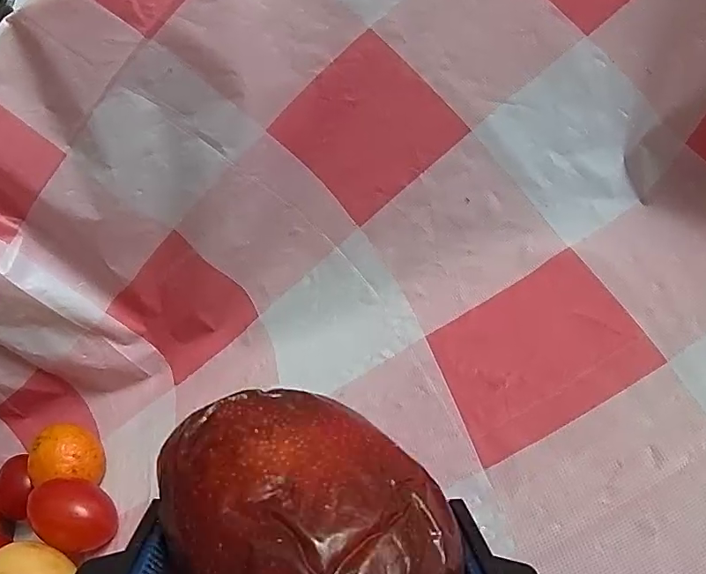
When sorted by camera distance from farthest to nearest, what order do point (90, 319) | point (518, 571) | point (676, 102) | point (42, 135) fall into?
point (90, 319) → point (42, 135) → point (676, 102) → point (518, 571)

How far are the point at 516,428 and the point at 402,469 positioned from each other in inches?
2.01

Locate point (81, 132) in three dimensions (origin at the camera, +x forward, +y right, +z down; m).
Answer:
(0.183, -0.101, -0.062)

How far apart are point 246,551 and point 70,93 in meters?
0.175

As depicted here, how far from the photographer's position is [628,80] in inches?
6.27

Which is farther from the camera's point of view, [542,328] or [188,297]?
[188,297]

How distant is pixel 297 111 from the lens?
0.196 m

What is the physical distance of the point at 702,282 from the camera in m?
0.129

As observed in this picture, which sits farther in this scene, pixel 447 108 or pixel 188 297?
pixel 188 297

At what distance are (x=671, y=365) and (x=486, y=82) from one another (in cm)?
11.4

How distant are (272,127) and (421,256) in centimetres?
7.3

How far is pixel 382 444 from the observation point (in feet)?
0.326

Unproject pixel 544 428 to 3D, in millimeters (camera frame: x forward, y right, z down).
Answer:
(128, 49, 34)

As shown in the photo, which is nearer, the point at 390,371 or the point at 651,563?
the point at 651,563

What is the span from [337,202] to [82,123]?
0.337 ft

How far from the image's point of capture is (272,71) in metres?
0.187

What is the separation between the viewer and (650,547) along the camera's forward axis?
92 mm

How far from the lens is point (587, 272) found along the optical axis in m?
0.154

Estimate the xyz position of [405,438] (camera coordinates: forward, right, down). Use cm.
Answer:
(15.0, 1.5, 4.3)

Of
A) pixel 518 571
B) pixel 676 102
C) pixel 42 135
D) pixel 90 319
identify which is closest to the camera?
pixel 518 571

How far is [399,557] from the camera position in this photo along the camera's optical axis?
0.255 feet

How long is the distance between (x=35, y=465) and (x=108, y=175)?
0.442ft

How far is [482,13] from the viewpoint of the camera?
17.5 centimetres
